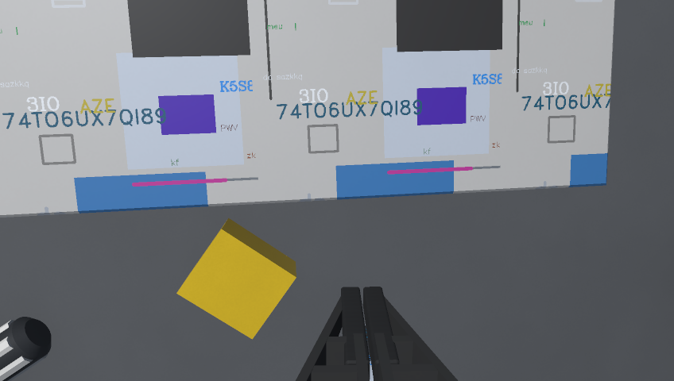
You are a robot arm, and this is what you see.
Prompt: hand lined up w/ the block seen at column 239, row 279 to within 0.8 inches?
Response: nope

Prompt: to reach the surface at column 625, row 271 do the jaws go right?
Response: yep

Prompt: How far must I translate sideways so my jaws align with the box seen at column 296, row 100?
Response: left 0.7 inches

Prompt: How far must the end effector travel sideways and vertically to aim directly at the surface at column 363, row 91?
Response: right 0.0 inches / up 2.4 inches

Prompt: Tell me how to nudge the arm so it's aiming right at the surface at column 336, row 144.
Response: left 0.3 inches / up 1.8 inches

